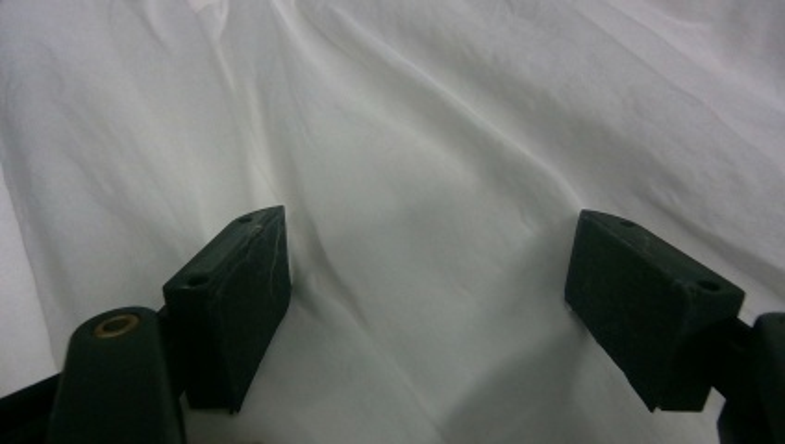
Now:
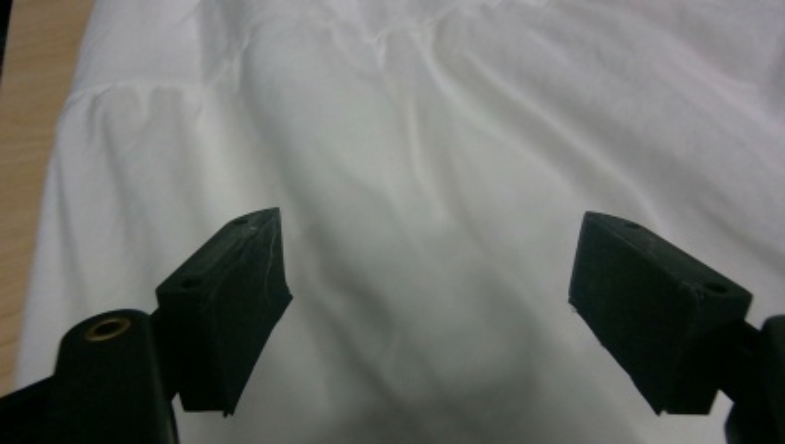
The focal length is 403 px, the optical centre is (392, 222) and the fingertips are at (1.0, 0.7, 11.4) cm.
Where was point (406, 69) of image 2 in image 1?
[245, 35]
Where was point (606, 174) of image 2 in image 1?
[518, 157]
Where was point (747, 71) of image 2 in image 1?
[699, 6]
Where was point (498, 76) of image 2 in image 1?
[377, 33]
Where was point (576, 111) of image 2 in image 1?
[479, 73]
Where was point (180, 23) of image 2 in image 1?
out of view
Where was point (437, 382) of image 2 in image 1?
out of view
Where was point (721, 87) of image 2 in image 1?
[666, 30]
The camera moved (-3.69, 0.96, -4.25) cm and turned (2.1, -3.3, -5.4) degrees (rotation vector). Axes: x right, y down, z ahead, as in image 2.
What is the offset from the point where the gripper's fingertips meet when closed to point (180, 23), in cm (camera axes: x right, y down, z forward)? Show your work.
In image 1: out of view, so can't triangulate
Depth ≈ 22.6 cm
Right of the camera ≈ -12.0 cm
Down from the camera ≈ -11.3 cm
Offset = (right, down, depth) - fingertips = (-12.0, -11.3, 22.6) - (1.0, 0.7, 11.4) = (-13.0, -12.0, 11.2) cm
Between the fingers? no
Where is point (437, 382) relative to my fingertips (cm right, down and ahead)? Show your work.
In image 1: out of view, so can't triangulate
Depth ≈ 12.4 cm
Right of the camera = (x - centre x) · depth / focal length = (437 - 392) · 12.4 / 403 = 1.4 cm
Down from the camera = (y - centre y) · depth / focal length = (382 - 222) · 12.4 / 403 = 4.9 cm
Offset = (right, down, depth) - fingertips = (1.4, 4.9, 12.4) - (1.0, 0.7, 11.4) = (0.4, 4.2, 1.0) cm
Between the fingers? no
